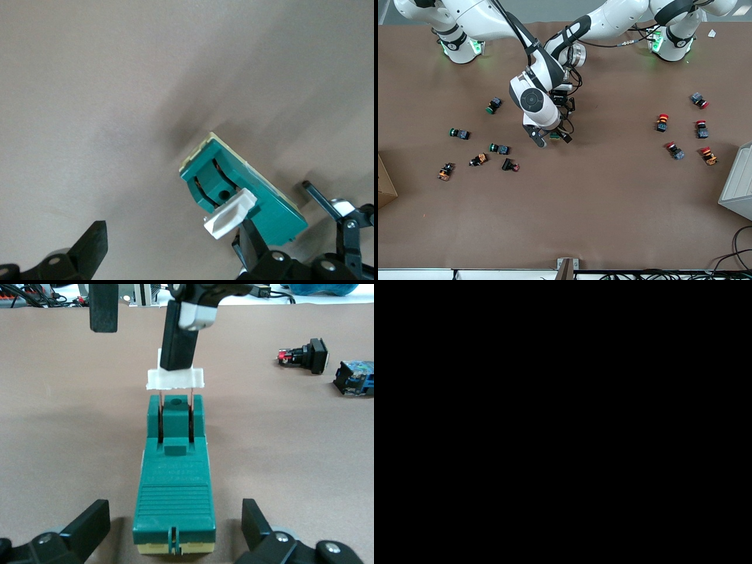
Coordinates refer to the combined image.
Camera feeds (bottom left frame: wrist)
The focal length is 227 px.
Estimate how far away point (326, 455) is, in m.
0.194
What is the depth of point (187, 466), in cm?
14.3
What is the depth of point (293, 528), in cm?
14.4
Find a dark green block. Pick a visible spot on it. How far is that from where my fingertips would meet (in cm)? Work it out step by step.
Where the fingertips would meet: pixel (174, 511), depth ≈ 16.4 cm
Dark green block: pixel (174, 483), depth ≈ 13.4 cm
Ahead = object depth − fingertip depth = 13.4 − 16.4 = -3.0 cm
Right of the fingertips ≈ 0.2 cm
Down from the fingertips ≈ -2.9 cm
Distance = √(ahead² + right² + down²) = √((-3.0)² + 0.2² + (-2.9)²) = 4.2 cm
